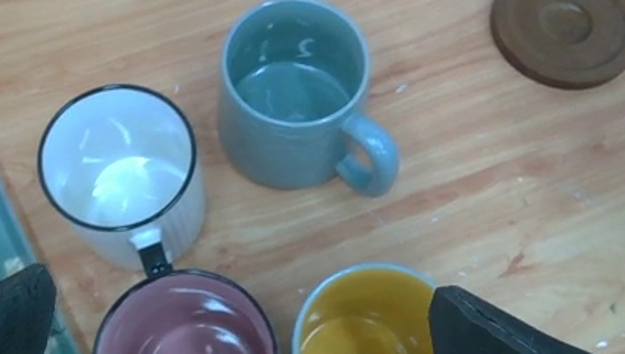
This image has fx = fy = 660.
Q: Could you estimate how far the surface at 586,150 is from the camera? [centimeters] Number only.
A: 48.9
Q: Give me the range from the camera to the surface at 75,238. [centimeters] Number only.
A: 43.2
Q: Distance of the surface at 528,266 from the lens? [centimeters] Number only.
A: 45.1
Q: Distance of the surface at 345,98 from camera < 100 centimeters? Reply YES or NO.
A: YES
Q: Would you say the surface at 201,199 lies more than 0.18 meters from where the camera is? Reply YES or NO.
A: YES
